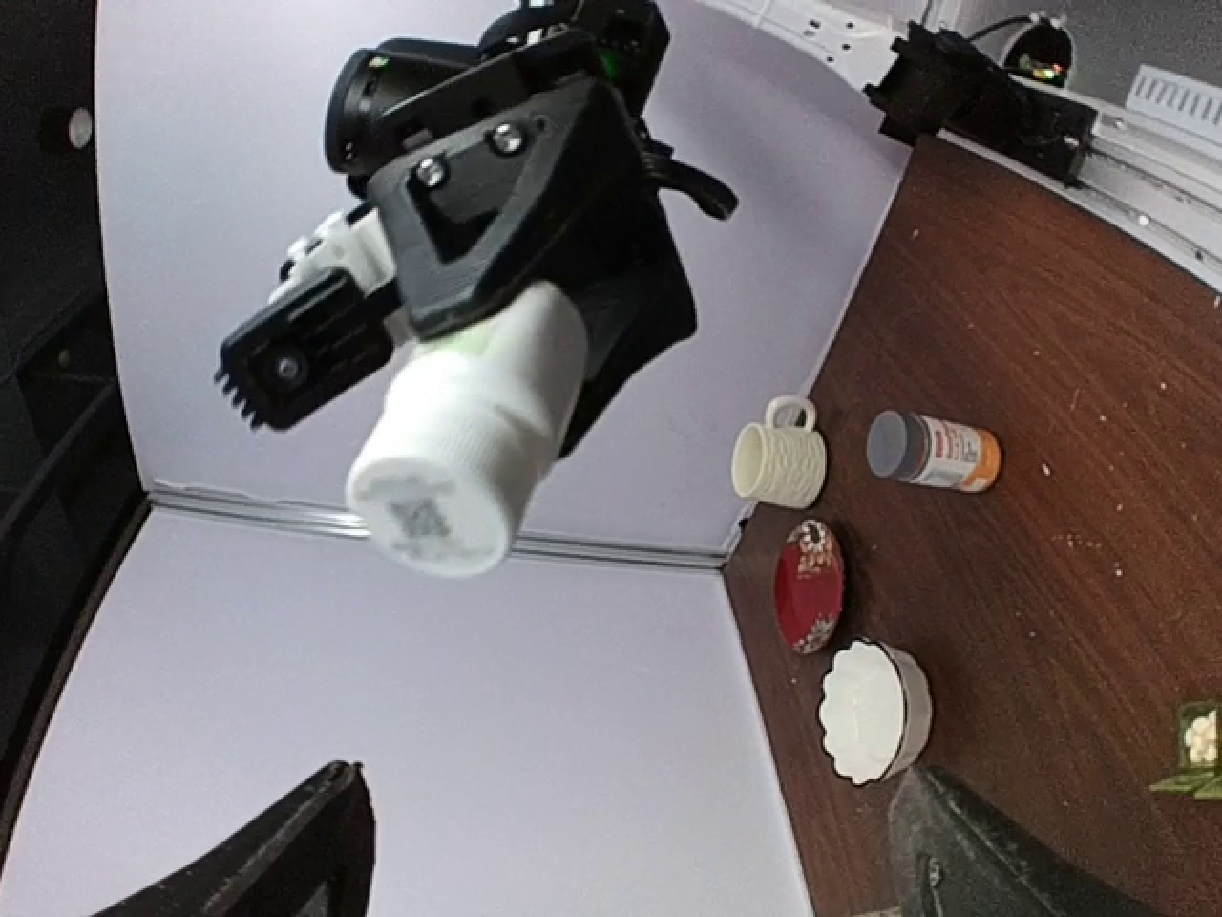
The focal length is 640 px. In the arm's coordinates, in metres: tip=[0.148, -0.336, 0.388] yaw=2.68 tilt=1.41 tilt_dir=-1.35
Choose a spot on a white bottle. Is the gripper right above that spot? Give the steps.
White bottle: at (461, 449)
Going straight down, the gripper lands: right of the picture
Offset right in the picture ≈ 0.030 m, ignoring height (the point only appears left of the landing spot because of the viewpoint)
Offset up in the picture ≈ 0.045 m
Picture right, in the arm's axes = (cos(yaw), sin(yaw)) = (cos(2.68), sin(2.68)) = (-0.895, 0.445)
Picture up, in the arm's axes = (-sin(yaw), cos(yaw)) = (-0.445, -0.895)
Move = offset right * picture right + offset up * picture up = 0.030 * (-0.895, 0.445) + 0.045 * (-0.445, -0.895) = (-0.047, -0.027) m
Target = tip + move = (0.148, -0.336) + (-0.047, -0.027) = (0.101, -0.363) m
Length of the move = sqrt((-0.047)^2 + (-0.027)^2) = 0.054 m
Lined up (within 0.02 m)? 0.054 >= 0.02, so no
